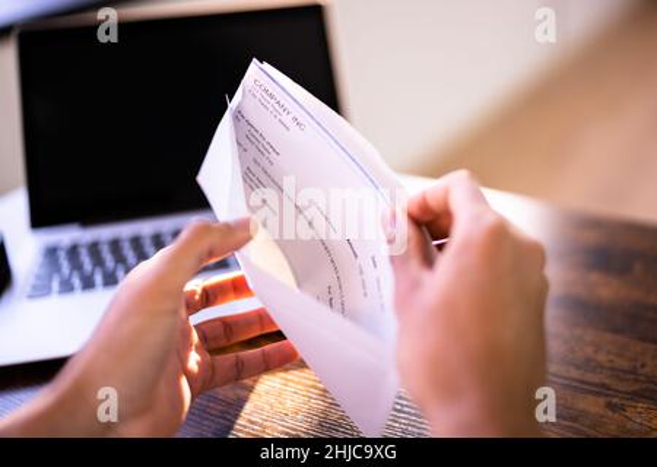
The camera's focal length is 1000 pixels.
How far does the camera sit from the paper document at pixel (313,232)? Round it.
~0.55 m
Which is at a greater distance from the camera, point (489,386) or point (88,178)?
point (88,178)
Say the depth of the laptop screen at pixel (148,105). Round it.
~0.87 m
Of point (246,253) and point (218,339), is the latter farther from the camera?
yes
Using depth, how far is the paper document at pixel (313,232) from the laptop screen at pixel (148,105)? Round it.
~0.36 m
